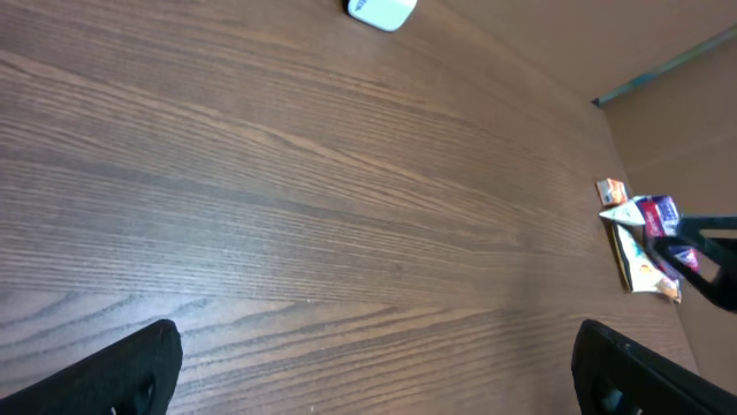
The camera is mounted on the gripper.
In terms of distance to the camera, between the surface at (507, 143) and the surface at (333, 363) the larger belongs to the surface at (507, 143).
As for the surface at (408, 175) and the surface at (200, 105), the farther away is the surface at (408, 175).
The z-distance from the camera to the surface at (527, 60) is 78.5 centimetres.
